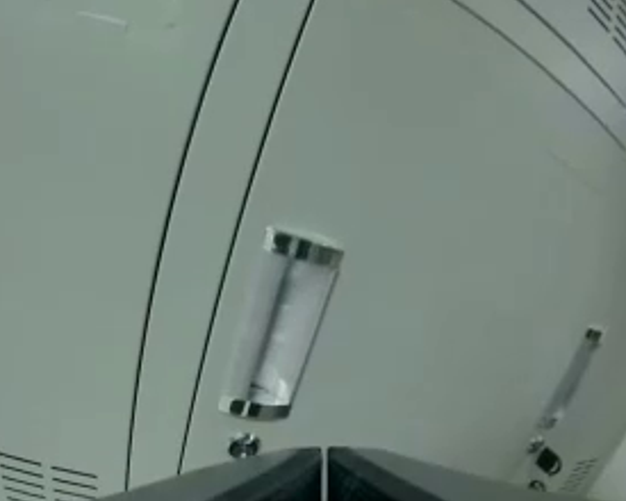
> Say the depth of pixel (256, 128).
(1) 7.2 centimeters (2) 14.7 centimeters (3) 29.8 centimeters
2
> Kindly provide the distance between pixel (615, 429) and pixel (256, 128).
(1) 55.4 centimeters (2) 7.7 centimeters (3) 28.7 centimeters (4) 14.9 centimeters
1
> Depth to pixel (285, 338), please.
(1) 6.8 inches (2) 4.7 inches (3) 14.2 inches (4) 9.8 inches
1
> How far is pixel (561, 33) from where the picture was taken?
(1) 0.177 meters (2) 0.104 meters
1
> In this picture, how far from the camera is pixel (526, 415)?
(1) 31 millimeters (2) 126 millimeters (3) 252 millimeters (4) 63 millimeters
3
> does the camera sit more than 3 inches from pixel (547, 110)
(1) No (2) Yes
2
